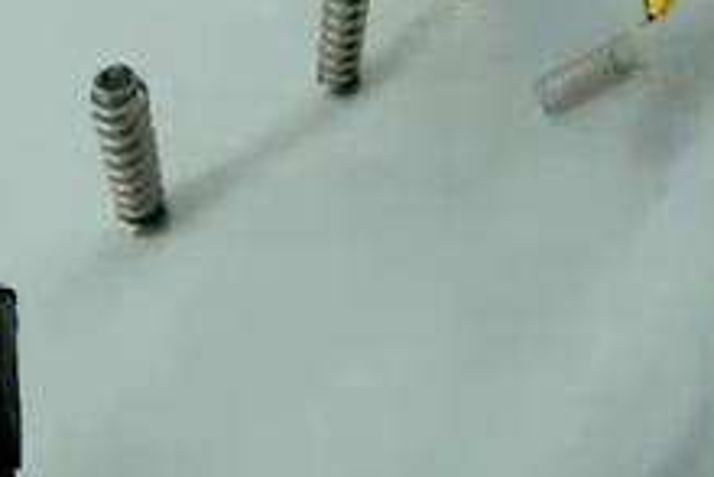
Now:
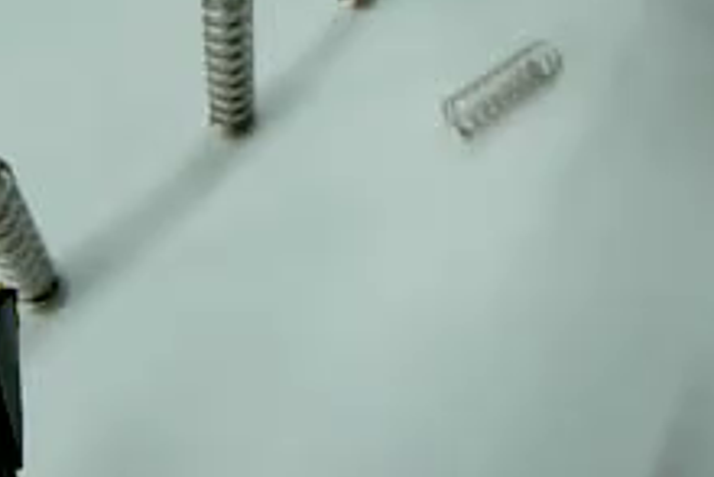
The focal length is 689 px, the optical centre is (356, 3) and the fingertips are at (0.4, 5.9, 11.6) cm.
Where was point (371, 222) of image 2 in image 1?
[462, 184]
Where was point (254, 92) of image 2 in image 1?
[362, 57]
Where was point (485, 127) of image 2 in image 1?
[569, 109]
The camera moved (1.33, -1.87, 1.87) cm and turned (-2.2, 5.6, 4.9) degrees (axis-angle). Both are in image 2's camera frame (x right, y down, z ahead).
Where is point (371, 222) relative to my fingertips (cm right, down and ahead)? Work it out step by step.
In image 1: (462, 184)
Lens distortion: small
With the camera's turn undone = (462, 184) rotated by (2.2, -5.6, -4.9) degrees = (407, 148)
Shift in y = 148 − 222 = -74 px
Pixels from centre = 148 − 3 = 145 px
Depth = (focal length × move down − pixels from centre × move ahead) / shift = (689 × (-1.87) − 145 × 1.87) / (-74) = (-1288.43 − 271.15) / (-74) = -1559.58 / (-74) = 21.1 cm
Right of the camera ≈ 0.5 cm
Down from the camera ≈ 7.0 cm
From the fingertips = (right, down, depth) − fingertips = (0.5, 7.0, 21.1) − (0.4, 5.9, 11.6) = (0.1, 1.1, 9.5) cm
Would the fingertips close on that exact spot? no
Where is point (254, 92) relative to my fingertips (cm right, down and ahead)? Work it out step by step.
In image 1: (362, 57)
Lens distortion: small
With the camera's turn undone = (362, 57) rotated by (2.2, -5.6, -4.9) degrees = (298, 33)
Shift in y = 33 − 92 = -59 px
Pixels from centre = 33 − 3 = 30 px
Depth = (focal length × move down − pixels from centre × move ahead) / shift = (689 × (-1.87) − 30 × 1.87) / (-59) = (-1288.43 − 56.1) / (-59) = -1344.53 / (-59) = 22.8 cm
Right of the camera = (x − centre x) × depth / focal length = (254 − 356) × 22.8 / 689 = -3.4 cm
Down from the camera = (y − centre y) × depth / focal length = (92 − 3) × 22.8 / 689 = 2.9 cm
From the fingertips = (right, down, depth) − fingertips = (-3.4, 2.9, 22.8) − (0.4, 5.9, 11.6) = (-3.8, -3.0, 11.2) cm
Would the fingertips close on that exact spot? no
